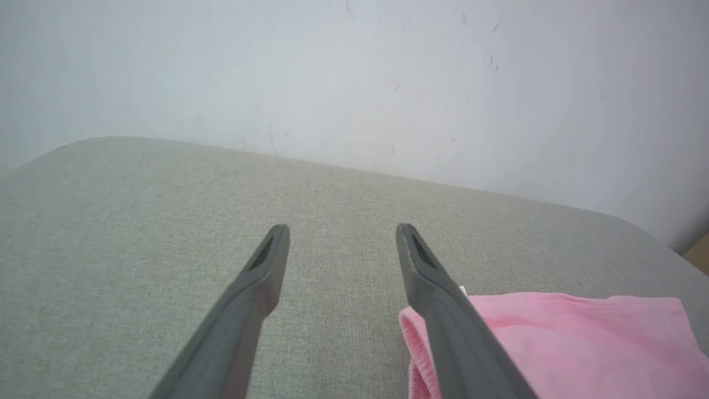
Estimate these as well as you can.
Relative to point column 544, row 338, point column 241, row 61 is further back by 0.28 m.
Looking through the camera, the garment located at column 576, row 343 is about 0.22 m away.
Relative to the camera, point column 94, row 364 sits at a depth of 0.16 m.
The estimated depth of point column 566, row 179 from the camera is 0.67 m.
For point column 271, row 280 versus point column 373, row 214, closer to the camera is point column 271, row 280.
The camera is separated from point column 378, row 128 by 0.58 m.
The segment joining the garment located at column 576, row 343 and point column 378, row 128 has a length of 0.47 m.
